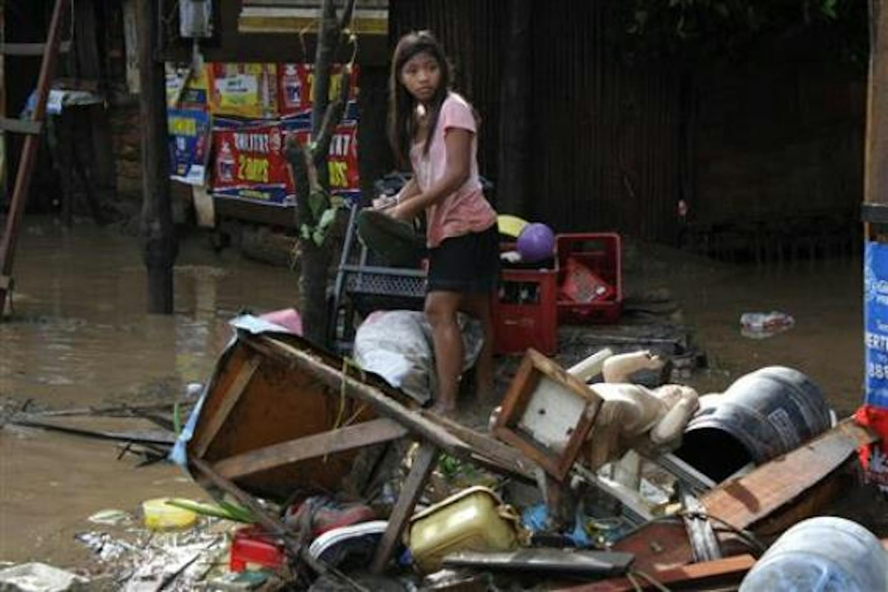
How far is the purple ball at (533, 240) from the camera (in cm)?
1426.6
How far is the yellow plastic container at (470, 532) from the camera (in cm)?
829.7
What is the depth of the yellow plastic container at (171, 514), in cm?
1034.4
